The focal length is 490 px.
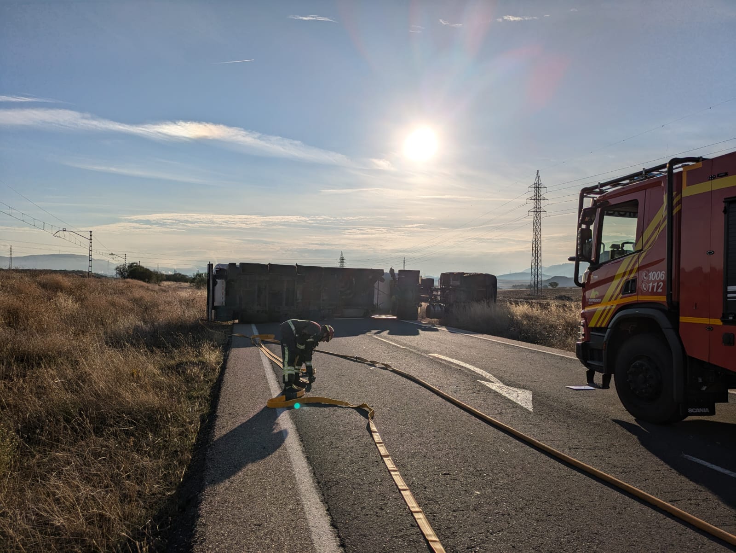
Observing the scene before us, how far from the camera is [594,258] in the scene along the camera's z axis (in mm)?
7254

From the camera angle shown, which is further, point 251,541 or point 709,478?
point 709,478

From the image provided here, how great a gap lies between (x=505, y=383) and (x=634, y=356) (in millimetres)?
2184

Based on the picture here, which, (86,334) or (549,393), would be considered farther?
(86,334)

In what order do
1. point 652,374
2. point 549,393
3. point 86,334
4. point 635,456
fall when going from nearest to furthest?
1. point 635,456
2. point 652,374
3. point 549,393
4. point 86,334

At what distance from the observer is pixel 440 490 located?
390 centimetres

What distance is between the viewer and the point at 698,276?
5348 mm

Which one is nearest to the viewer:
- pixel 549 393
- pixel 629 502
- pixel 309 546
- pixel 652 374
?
pixel 309 546

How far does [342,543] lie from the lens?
10.2 ft

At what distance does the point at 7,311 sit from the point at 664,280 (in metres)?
14.4

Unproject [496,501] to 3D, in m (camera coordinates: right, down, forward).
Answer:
(0.96, 1.69, 3.71)

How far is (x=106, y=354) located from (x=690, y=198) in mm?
9064

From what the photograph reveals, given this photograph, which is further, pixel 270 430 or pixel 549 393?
pixel 549 393

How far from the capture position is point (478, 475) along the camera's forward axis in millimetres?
4215

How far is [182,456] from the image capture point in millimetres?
4660

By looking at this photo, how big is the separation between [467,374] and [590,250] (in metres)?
2.98

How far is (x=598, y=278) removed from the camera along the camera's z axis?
7.15 meters

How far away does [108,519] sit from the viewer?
3.48 meters

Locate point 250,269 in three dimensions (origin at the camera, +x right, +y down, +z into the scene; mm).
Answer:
(-4626, -271, 19391)

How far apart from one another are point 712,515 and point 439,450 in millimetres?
2187

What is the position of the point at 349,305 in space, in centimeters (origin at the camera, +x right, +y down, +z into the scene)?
(-82, 130, 2227)

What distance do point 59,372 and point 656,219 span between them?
887cm

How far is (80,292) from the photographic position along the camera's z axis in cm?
2195
